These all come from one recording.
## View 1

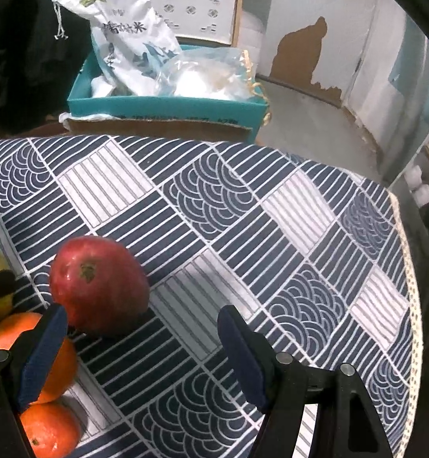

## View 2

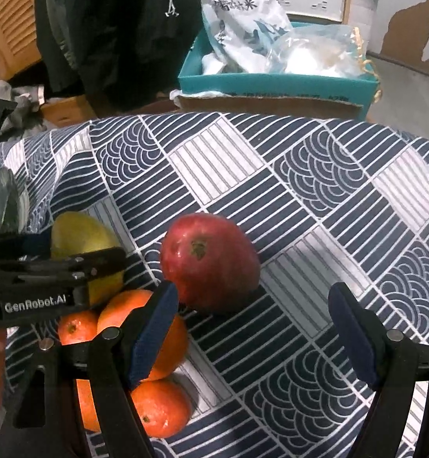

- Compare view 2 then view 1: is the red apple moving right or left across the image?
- Left.
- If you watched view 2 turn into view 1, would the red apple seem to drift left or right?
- Left.
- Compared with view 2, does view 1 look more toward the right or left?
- Right.
